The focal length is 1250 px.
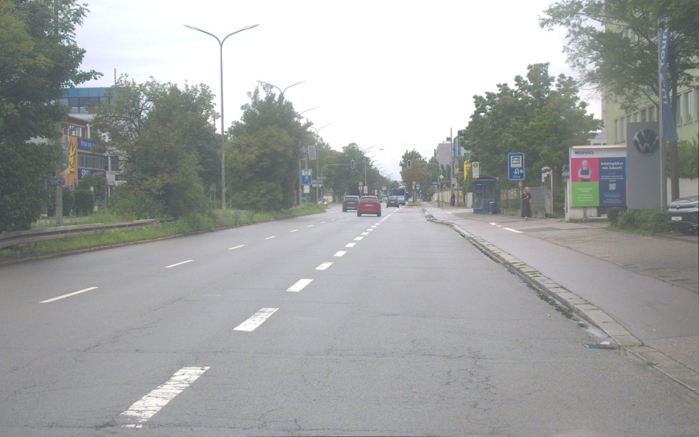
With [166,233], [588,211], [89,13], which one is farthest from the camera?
[588,211]

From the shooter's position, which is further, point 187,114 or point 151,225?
point 187,114

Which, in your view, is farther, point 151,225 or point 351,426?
point 151,225

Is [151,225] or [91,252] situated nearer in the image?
[91,252]

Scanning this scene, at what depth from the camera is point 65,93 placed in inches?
1142

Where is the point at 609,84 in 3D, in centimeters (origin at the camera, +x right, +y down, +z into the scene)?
(905, -446, 4311)

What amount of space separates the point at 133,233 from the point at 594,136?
3500 centimetres

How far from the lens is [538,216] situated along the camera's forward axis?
64.1 metres

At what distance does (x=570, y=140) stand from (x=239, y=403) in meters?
59.2

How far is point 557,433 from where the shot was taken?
8.21 m

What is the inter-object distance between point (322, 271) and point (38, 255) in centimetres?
679

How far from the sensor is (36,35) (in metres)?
25.1

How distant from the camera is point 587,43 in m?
41.5

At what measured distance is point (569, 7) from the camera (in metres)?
40.5

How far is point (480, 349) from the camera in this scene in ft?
42.4

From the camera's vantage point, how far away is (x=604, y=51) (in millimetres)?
42545

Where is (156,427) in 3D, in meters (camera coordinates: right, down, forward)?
(-1.25, 1.40, 8.21)

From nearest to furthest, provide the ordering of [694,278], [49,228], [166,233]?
1. [694,278]
2. [49,228]
3. [166,233]

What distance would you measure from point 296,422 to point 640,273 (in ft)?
53.4

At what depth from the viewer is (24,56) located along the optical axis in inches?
965

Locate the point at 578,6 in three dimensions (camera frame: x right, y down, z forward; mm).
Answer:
(7542, -6731, 40720)

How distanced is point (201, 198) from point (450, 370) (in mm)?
38540

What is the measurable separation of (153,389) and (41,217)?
21.2 m
